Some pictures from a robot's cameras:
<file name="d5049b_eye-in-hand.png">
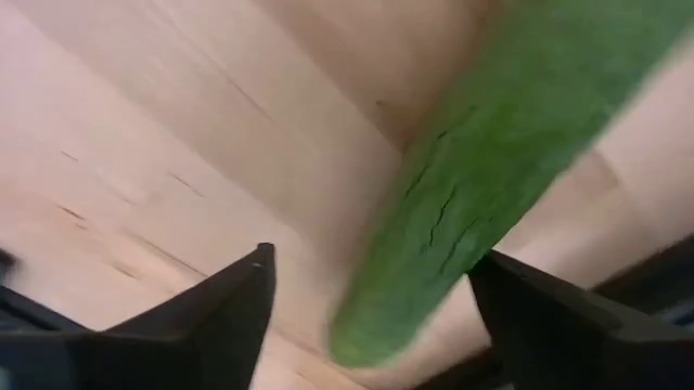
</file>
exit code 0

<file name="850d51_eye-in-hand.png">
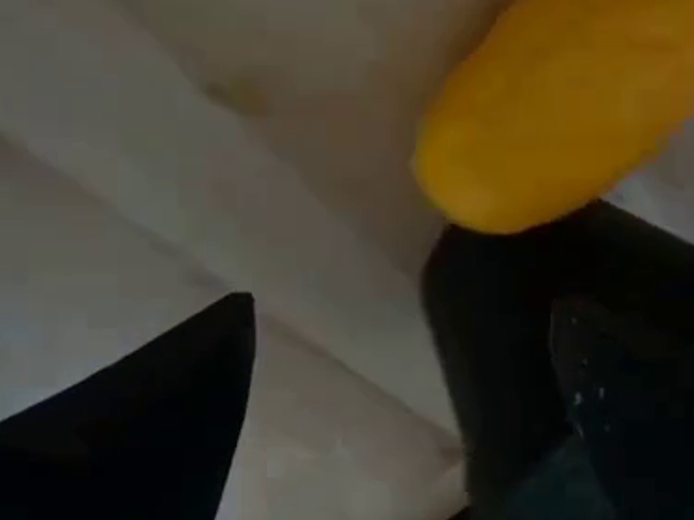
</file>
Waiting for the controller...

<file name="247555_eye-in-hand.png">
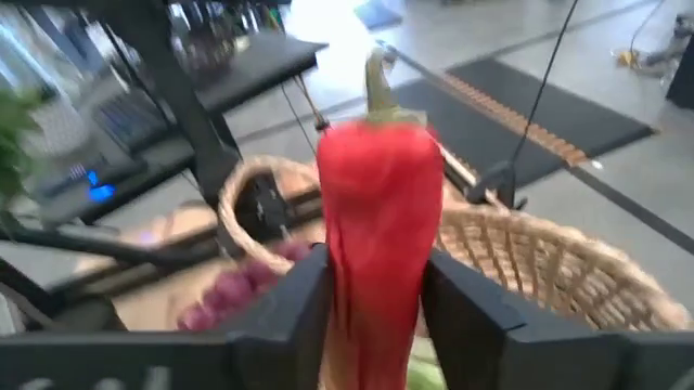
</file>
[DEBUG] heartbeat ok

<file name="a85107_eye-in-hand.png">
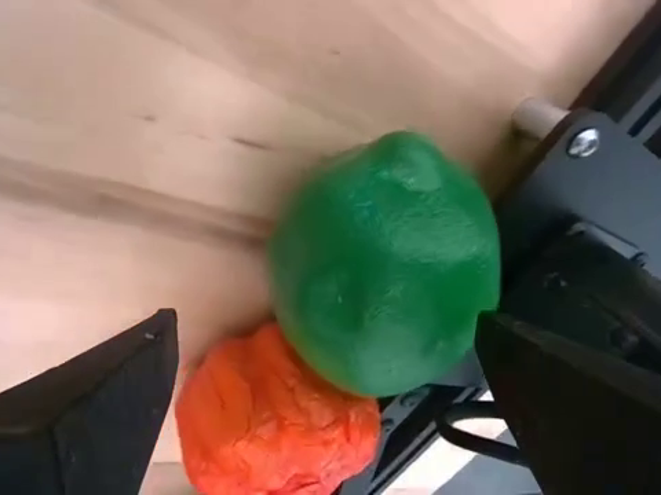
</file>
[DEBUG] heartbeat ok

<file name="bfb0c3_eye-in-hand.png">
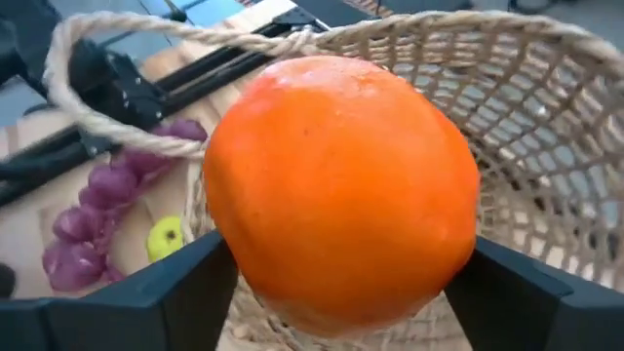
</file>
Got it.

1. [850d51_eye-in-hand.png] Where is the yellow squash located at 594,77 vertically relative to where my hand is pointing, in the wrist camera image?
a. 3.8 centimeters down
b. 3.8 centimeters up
b
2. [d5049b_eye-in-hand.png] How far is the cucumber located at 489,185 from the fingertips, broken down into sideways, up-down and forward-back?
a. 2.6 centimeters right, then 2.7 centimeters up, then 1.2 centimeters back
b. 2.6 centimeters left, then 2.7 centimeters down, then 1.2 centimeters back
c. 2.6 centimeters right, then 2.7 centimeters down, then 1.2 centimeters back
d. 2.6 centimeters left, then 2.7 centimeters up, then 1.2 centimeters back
a
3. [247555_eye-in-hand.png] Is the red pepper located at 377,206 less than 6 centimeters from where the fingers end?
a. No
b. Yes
b
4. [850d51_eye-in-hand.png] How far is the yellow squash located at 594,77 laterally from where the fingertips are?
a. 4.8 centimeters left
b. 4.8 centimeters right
b
